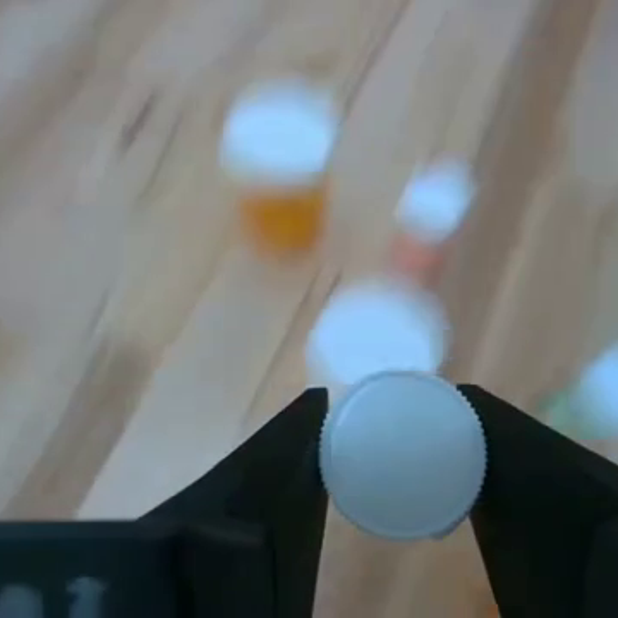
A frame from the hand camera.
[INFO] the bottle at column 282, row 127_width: 4 cm
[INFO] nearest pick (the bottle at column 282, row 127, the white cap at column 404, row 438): The white cap
